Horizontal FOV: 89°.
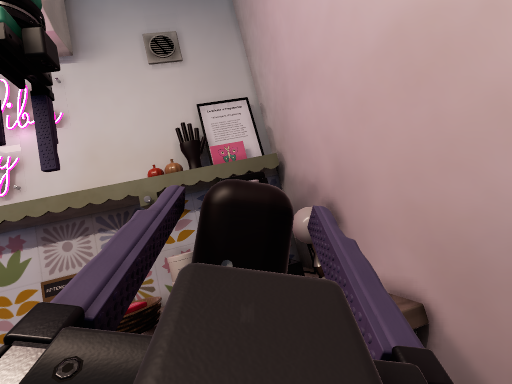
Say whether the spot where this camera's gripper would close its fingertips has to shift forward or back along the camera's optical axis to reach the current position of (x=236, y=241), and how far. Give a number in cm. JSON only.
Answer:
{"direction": "back", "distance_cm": 2.3}

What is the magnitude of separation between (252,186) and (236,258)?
43mm

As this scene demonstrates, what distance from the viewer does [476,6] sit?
0.282 m

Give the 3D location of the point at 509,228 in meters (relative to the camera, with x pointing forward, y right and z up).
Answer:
(0.297, 0.290, -0.042)

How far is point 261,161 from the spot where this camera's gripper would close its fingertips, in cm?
81.4

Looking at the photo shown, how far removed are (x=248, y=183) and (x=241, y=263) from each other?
4.8cm

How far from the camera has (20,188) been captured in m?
0.924

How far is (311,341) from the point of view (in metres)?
0.037

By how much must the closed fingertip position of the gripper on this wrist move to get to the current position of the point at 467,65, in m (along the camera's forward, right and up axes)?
(0.135, 0.251, 0.158)

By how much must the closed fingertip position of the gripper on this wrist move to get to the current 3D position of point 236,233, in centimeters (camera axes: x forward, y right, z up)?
(-2.2, -0.6, -1.3)

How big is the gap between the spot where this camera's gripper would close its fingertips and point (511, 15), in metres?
0.327

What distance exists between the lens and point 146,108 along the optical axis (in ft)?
3.451

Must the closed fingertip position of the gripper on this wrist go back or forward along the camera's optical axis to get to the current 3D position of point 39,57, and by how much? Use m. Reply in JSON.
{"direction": "forward", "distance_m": 0.120}

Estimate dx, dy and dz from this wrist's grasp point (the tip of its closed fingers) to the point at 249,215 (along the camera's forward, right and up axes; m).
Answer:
(-0.020, 0.001, -0.003)

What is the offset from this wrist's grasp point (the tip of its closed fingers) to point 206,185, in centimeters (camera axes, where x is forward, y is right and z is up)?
(87.2, -19.3, 3.6)

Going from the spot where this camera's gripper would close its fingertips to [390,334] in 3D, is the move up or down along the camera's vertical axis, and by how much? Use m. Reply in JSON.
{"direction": "down", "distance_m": 0.034}

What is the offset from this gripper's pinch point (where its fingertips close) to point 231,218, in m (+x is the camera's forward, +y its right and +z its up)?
(-0.021, -0.009, -0.005)

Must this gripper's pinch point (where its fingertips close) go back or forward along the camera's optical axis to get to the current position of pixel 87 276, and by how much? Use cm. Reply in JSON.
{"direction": "back", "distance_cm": 8.6}

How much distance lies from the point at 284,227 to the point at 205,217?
1.84 inches

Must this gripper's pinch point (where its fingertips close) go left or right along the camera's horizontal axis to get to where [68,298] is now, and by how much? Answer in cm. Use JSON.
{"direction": "left", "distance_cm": 4.8}
